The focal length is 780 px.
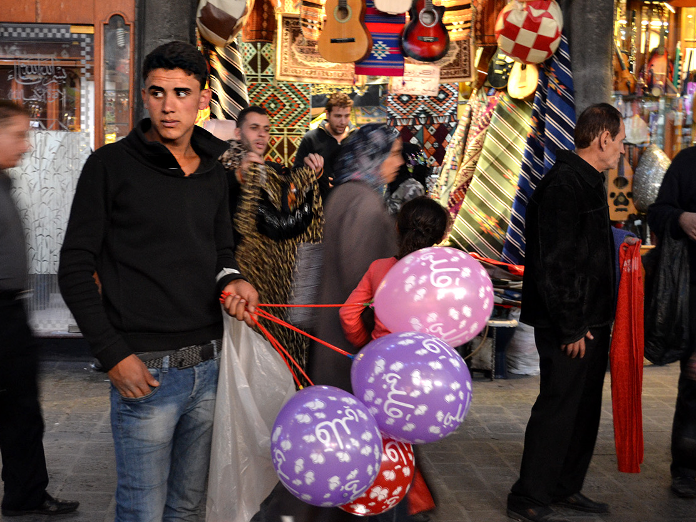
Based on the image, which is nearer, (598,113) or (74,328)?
(598,113)

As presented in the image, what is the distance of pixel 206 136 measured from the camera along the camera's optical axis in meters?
2.38

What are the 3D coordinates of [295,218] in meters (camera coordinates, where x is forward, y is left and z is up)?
(3.67, 0.25, 0.20)

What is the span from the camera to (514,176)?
22.3 feet

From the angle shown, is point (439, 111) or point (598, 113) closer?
point (598, 113)

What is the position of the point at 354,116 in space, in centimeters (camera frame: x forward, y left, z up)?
(832, -7, 155)

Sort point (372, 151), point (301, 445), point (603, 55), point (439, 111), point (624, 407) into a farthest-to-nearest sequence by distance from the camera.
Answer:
1. point (439, 111)
2. point (603, 55)
3. point (624, 407)
4. point (372, 151)
5. point (301, 445)

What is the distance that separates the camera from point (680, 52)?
7.36m

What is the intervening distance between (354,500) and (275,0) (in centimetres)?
470

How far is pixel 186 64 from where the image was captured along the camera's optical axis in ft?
7.18

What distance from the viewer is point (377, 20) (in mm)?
6128

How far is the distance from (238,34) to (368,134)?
3.18 m

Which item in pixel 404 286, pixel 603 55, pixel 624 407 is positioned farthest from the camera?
pixel 603 55

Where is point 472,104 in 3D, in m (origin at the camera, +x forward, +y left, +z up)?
(7.28, -1.15, 1.46)

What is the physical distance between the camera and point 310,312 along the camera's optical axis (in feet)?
10.5

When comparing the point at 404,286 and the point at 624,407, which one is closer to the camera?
the point at 404,286

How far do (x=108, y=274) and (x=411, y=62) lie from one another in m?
4.73

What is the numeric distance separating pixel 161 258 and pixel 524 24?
449 cm

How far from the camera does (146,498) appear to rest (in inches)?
86.1

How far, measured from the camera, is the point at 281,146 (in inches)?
318

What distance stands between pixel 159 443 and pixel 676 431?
7.28 ft

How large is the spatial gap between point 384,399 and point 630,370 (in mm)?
2116

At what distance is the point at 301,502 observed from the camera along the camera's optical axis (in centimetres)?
299
